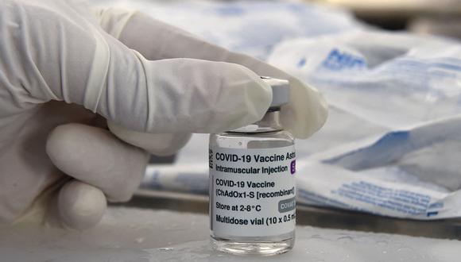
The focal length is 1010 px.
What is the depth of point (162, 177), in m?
0.365
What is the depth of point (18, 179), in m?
0.289
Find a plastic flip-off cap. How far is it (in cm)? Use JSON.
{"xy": [278, 90], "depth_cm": 26.7}
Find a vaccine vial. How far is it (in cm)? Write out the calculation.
Location: (253, 183)
Endpoints: (245, 253), (266, 77)
Apparent size = √((266 - 245)² + (253 - 77)²) = 177 px
Physical size ≈ 4.7 cm
Depth = focal length × physical size / apparent size = 1010 × 4.7 / 177 = 26.8 cm
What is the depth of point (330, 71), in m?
0.382
